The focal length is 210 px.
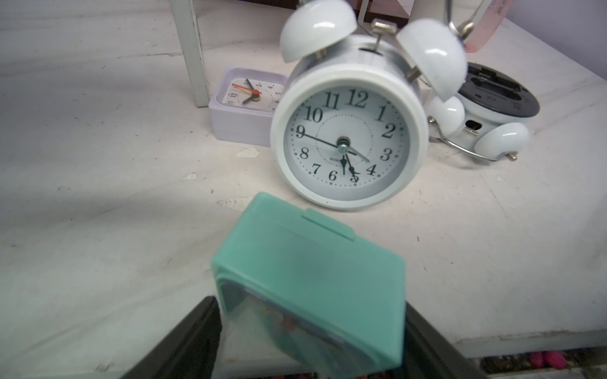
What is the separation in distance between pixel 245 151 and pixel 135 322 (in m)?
0.119

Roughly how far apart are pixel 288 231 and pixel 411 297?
102 mm

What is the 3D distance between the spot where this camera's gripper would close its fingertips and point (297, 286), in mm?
38

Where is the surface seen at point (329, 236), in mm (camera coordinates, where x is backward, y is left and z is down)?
(-76, -10, 17)

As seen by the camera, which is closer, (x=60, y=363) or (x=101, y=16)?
(x=60, y=363)

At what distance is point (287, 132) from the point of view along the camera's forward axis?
0.119 meters

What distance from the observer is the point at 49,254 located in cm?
11.2

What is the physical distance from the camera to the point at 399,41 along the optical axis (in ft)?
0.314

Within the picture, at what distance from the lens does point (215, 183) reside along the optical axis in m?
0.153

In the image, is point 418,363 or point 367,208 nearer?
point 418,363

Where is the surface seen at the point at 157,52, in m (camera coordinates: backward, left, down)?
(-0.240, 0.160, -0.139)

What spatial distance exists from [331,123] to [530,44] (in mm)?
681

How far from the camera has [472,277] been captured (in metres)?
0.142

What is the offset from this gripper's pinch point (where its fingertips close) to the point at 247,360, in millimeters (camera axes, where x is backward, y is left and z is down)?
(-5, 26, 27)

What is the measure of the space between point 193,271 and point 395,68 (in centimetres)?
14.0

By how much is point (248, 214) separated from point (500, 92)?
9.82 inches

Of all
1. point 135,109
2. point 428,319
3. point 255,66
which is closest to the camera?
point 428,319

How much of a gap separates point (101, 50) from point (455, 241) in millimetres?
376

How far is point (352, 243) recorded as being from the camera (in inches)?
2.97

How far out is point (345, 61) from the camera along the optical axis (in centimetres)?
9.3

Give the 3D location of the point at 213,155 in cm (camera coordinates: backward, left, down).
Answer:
(-16.8, 6.8, -2.2)

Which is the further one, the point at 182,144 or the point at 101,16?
the point at 101,16

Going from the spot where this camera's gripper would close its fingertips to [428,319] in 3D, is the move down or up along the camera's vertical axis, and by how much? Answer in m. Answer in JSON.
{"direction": "down", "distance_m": 0.022}

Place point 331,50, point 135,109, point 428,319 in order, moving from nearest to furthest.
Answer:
1. point 331,50
2. point 428,319
3. point 135,109

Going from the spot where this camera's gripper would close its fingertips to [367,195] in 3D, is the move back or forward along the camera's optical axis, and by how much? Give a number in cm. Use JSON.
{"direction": "forward", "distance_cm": 3.8}

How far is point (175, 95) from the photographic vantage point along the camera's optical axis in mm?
202

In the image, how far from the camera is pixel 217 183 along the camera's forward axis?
153 millimetres
